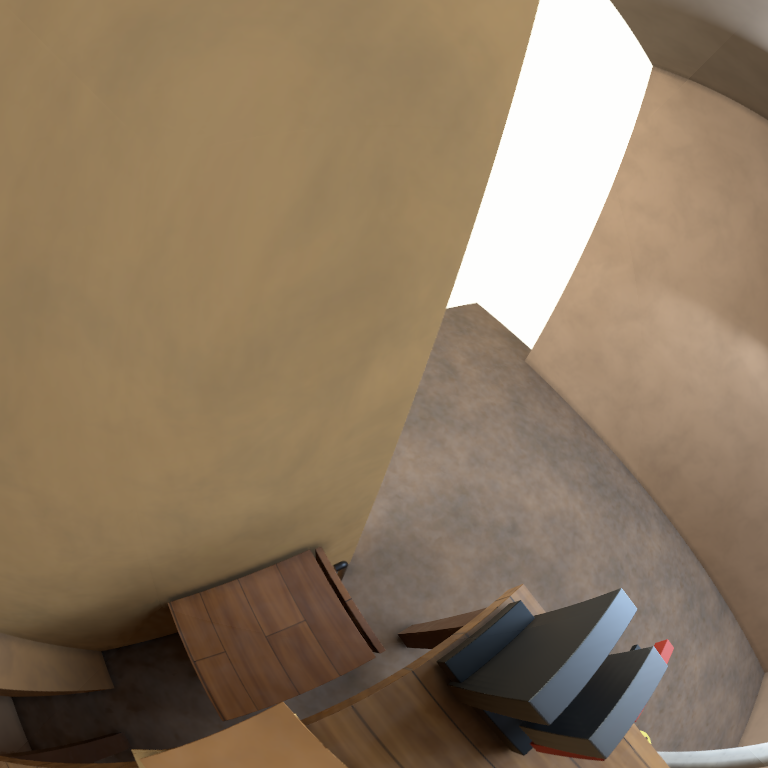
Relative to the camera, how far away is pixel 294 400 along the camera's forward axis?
323 millimetres

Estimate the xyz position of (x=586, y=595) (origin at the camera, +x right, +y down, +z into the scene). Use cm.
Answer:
(97.8, 102.2, 115.1)

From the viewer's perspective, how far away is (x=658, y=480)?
1.553 metres

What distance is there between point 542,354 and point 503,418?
0.667 m

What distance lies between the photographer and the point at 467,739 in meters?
0.286

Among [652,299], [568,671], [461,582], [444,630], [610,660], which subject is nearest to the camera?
[568,671]

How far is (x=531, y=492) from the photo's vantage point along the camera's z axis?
1.542 meters

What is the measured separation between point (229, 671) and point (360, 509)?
49.1 centimetres

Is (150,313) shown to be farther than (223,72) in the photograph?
Yes

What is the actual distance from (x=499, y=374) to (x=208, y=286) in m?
2.168

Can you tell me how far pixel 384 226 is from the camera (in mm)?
236

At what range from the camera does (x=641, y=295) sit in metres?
1.434

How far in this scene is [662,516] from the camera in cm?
150.8

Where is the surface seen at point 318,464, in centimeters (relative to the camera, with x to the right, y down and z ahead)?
(-9.1, 11.2, 44.5)

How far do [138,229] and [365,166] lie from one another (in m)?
0.150

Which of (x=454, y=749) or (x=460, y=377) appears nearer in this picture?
(x=454, y=749)

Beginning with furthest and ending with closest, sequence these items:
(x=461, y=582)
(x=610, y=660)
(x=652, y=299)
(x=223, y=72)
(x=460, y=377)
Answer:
(x=460, y=377), (x=652, y=299), (x=461, y=582), (x=610, y=660), (x=223, y=72)

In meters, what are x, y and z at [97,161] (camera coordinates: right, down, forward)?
(-0.148, -0.115, 0.095)

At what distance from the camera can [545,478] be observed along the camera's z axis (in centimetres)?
161.7

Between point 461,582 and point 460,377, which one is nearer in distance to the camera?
point 461,582

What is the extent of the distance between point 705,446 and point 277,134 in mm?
2280

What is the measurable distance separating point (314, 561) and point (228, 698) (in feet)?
1.307

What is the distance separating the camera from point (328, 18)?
0.099 meters
